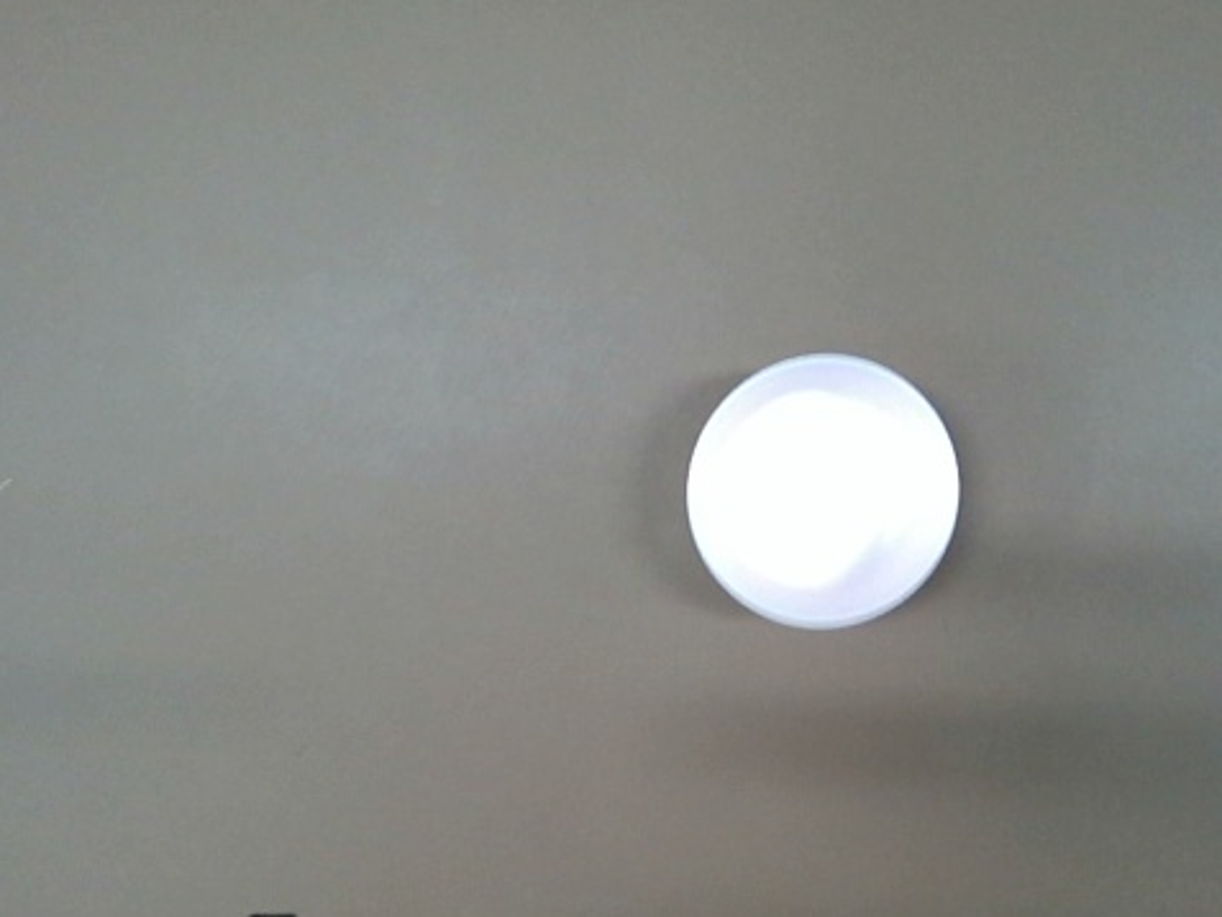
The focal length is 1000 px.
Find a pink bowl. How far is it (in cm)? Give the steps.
Pixel: (821, 493)
Opposite edges: (685, 491), (959, 491)
Apparent size = 959 - 685 = 274 px
Actual size ≈ 12.5 cm
Distance from the camera = focal length * actual size / apparent size = 1000 * 12.5 / 274 = 45.6 cm
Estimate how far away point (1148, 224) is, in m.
0.452
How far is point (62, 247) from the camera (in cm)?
48.3
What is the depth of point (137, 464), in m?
0.496
